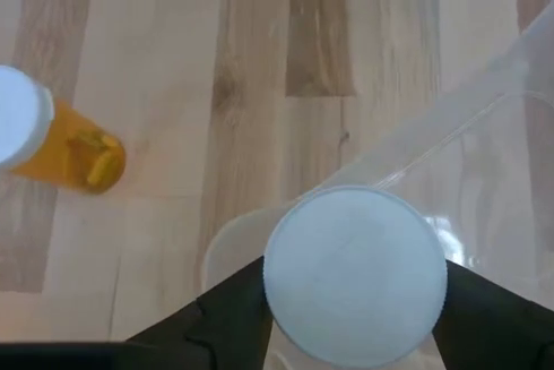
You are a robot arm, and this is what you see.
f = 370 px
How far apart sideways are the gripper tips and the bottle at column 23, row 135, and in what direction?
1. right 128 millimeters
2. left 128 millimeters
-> 2
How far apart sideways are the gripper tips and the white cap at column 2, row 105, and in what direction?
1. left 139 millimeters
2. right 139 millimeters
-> 1
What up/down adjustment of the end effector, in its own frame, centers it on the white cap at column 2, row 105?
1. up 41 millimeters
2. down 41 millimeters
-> 1
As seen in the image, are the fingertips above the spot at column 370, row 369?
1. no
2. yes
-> 2
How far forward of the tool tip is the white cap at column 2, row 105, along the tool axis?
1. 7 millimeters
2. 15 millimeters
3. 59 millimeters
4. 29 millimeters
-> 3
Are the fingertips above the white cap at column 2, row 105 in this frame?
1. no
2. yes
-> 1
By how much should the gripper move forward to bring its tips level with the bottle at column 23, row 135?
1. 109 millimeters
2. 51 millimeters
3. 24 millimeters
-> 2
